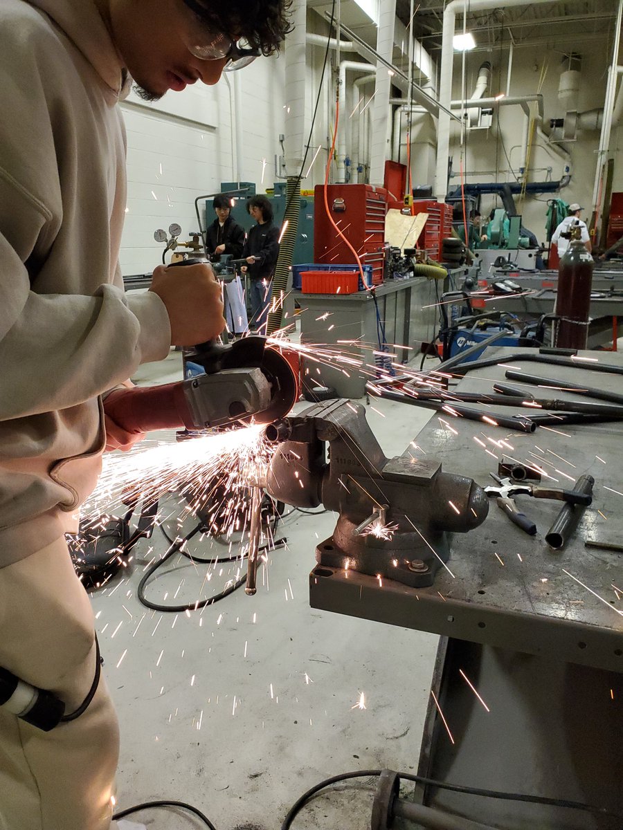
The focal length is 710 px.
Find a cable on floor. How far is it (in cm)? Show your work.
Location: (192, 559)
Opposite edges: (136, 593), (286, 542)
Size in pixels = sqrt((286 - 136)^2 + (593 - 542)^2) = 158 px
True size ≈ 49.4 cm
Depth = focal length * true size / size in pixels = 710 * 49.4 / 158 = 222.0 cm
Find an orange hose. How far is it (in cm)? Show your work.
Location: (327, 200)
Opposite edges: (336, 99), (364, 283)
Size in pixels = sqrt((364 - 336)^2 + (283 - 99)^2) = 186 px
True size ≈ 105.1 cm
Depth = focal length * true size / size in pixels = 710 * 105.1 / 186 = 401.2 cm
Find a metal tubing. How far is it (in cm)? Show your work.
Location: (460, 411)
Opposite edges: (365, 387), (535, 427)
Size in pixels = sqrt((535 - 365)^2 + (427 - 387)^2) = 175 px
True size ≈ 43.4 cm
Depth = focal length * true size / size in pixels = 710 * 43.4 / 175 = 176.1 cm
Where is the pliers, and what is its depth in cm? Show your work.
Location: (533, 491)
Opposite edges: (485, 492), (591, 501)
Size in pixels = sqrt((591 - 485)^2 + (501 - 492)^2) = 106 px
True size ≈ 21.5 cm
Depth = focal length * true size / size in pixels = 710 * 21.5 / 106 = 144.0 cm
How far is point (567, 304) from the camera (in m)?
2.947
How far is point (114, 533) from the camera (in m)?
2.354
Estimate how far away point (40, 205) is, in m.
1.056
